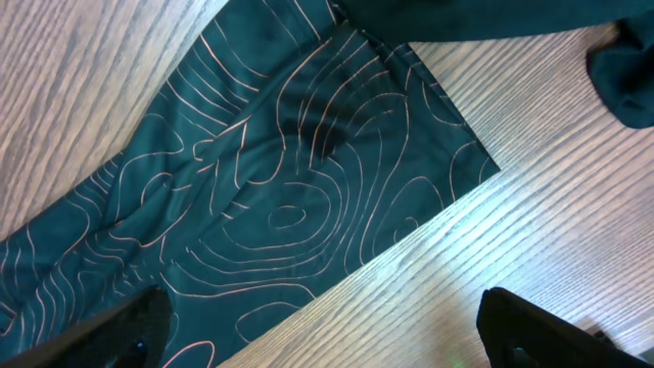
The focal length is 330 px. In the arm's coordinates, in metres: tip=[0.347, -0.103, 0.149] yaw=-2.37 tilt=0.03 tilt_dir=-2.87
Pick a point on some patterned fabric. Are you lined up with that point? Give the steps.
Patterned fabric: at (305, 148)
Where the gripper would land: (320, 144)
Offset right in the picture ≈ -0.011 m
Offset up in the picture ≈ -0.003 m
Picture right, in the arm's axes = (cos(yaw), sin(yaw)) = (cos(-2.37), sin(-2.37)) = (-0.717, -0.697)
Picture up, in the arm's axes = (-sin(yaw), cos(yaw)) = (0.697, -0.717)
Move = offset right × picture right + offset up × picture up = -0.011 × (-0.717, -0.697) + (-0.003) × (0.697, -0.717) = (0.006, 0.010) m
Goal = tip + move = (0.347, -0.103) + (0.006, 0.010) = (0.353, -0.093) m
Distance to move = √(0.006² + 0.010²) = 0.012 m
Lined up (within 0.02 m)? 0.012 < 0.02, so yes
